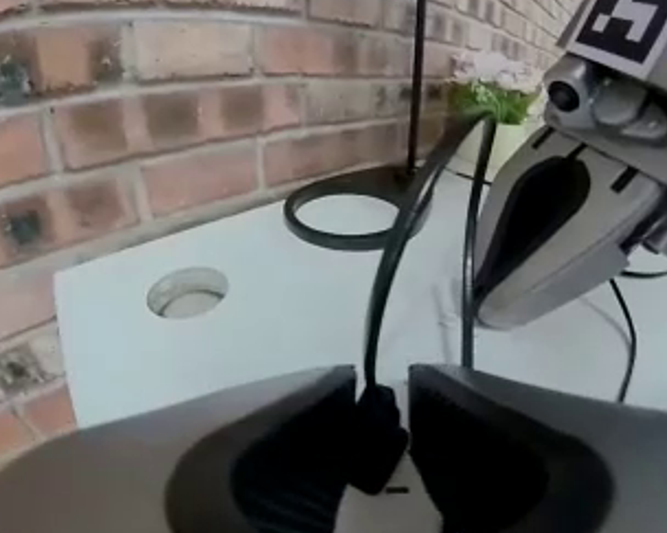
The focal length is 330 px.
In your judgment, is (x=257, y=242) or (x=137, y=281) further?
(x=257, y=242)

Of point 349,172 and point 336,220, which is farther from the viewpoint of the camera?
point 349,172

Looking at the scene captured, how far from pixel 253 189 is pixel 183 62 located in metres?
0.145

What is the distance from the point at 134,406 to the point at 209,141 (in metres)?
0.226

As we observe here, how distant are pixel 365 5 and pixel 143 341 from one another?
40.3 centimetres

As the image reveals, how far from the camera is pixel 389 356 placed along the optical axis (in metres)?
0.194

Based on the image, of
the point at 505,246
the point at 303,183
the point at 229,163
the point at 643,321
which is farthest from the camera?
the point at 303,183

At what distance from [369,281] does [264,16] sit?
262 mm

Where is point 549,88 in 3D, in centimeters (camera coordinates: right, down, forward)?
(10.4, -8.3, 12.4)

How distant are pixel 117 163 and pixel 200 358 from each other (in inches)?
6.90

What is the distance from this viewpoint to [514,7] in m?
0.538

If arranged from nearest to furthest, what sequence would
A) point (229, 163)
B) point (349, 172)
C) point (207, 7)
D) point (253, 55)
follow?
point (207, 7) → point (253, 55) → point (229, 163) → point (349, 172)

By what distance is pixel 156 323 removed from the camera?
0.685 ft

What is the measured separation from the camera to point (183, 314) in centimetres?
24.0

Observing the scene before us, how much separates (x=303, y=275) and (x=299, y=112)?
0.191 m

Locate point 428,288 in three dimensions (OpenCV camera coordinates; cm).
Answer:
(7.2, 1.8, 24.6)

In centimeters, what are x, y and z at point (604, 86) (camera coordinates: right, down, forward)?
(12.1, -7.7, 10.5)

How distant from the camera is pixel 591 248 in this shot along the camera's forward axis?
110mm

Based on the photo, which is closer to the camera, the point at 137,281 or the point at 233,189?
the point at 137,281

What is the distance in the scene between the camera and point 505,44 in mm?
576

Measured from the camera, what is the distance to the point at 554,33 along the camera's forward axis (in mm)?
766

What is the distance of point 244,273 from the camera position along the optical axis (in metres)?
0.258

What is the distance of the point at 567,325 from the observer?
203 mm
